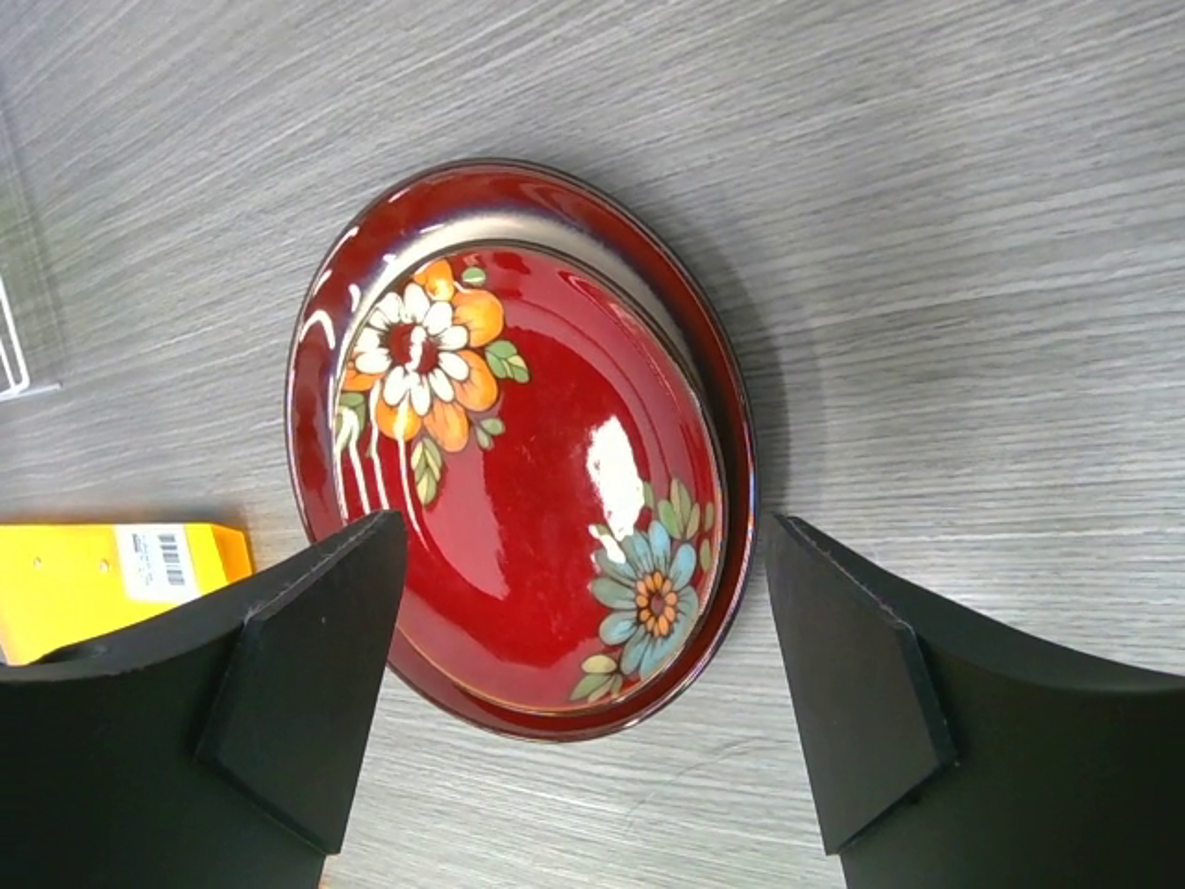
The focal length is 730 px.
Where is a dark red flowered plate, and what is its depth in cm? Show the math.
Pixel: (511, 375)
Edge pixels: (372, 204), (679, 689)
Apparent span = sqrt((679 - 372)**2 + (689 - 204)**2) = 574 px
Actual span ~ 19.3 cm
Distance = focal length * actual span / apparent span = 730 * 19.3 / 574 = 24.5 cm
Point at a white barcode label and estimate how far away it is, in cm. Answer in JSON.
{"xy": [154, 550], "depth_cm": 37.6}
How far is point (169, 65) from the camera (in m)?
0.335
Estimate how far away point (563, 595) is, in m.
0.243
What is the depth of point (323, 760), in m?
0.106
